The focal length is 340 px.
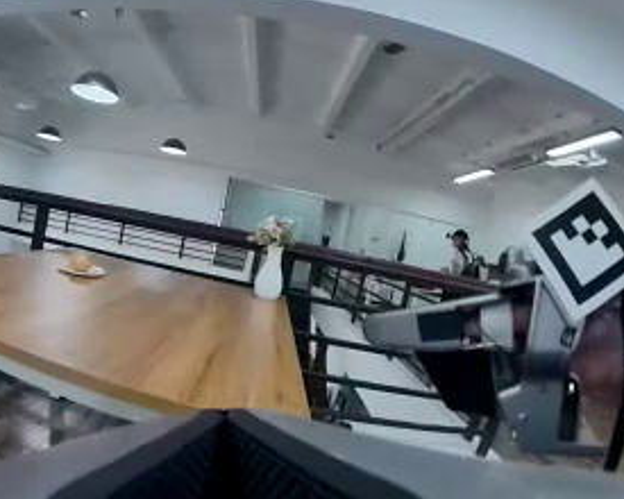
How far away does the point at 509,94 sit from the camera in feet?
13.838

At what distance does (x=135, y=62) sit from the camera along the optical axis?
183.74 inches

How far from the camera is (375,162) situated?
6.942 m

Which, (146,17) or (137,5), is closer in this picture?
(137,5)

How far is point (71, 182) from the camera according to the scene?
599.1cm

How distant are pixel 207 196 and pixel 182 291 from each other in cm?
589.8

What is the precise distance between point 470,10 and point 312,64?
368.9 cm

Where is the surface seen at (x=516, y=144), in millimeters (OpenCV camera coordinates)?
(3378, -1638, 5380)

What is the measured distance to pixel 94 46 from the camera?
4091 mm

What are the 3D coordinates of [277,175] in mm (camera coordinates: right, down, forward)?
(-638, -1461, 6707)

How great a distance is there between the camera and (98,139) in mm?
6065

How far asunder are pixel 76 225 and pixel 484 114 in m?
8.004

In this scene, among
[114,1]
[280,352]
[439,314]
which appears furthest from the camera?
[114,1]

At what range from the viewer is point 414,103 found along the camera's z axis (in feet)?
17.401

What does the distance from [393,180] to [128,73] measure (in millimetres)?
5467

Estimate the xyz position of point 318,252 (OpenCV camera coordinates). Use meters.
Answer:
(0.031, 0.015, 1.505)

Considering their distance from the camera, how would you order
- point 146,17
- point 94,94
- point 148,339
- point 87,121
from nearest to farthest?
point 148,339, point 94,94, point 146,17, point 87,121

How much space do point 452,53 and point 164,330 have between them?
1.896 m

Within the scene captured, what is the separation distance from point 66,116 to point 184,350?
25.555 feet

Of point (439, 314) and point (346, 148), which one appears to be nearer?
point (439, 314)

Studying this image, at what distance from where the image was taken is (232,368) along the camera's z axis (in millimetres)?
603

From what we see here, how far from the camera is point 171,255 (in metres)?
6.616

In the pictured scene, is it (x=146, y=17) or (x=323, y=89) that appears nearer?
(x=146, y=17)
